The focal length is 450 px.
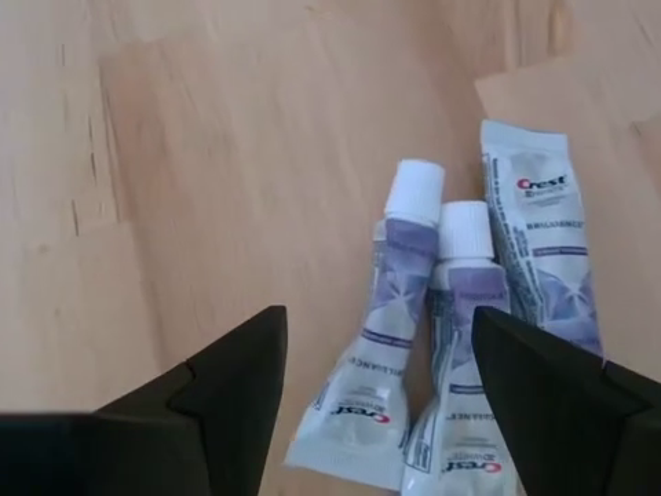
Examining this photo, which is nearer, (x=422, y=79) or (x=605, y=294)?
(x=605, y=294)

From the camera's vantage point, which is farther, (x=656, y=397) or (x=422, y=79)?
(x=422, y=79)

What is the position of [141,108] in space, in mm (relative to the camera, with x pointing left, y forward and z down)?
(74, 177, -55)

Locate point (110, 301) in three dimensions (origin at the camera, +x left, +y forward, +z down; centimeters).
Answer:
(7.8, 16.1, 1.9)

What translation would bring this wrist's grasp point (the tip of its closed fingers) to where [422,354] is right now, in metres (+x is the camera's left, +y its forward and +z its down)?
(-0.017, 0.037, 0.015)

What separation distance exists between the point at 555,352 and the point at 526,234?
2.54 inches

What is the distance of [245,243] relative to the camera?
16.1 cm

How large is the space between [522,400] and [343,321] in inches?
3.05

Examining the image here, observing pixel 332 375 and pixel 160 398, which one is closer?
pixel 160 398

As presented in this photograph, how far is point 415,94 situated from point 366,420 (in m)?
0.118

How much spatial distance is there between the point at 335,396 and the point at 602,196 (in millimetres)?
115

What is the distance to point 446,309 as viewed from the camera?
0.432 ft

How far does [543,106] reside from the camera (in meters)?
0.163

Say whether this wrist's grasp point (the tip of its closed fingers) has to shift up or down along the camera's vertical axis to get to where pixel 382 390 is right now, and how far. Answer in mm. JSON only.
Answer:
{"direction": "down", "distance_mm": 22}

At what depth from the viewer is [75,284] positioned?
0.163 meters

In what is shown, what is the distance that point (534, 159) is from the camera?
0.474ft

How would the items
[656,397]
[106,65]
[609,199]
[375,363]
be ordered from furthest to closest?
[106,65], [609,199], [375,363], [656,397]

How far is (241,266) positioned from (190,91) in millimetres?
74

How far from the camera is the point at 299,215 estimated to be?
16.2cm

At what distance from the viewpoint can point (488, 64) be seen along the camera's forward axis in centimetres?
16.9

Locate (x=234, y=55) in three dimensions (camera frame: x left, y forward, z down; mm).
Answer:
(38, 179, -77)

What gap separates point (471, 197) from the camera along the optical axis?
15.8 cm

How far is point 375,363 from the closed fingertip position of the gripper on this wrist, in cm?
2.5

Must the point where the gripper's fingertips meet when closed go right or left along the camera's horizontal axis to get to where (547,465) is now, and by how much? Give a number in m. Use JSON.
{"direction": "right", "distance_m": 0.024}

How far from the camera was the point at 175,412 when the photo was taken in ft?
0.198

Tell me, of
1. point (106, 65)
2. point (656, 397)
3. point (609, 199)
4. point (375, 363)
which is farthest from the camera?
point (106, 65)

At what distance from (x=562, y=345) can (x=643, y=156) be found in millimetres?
115
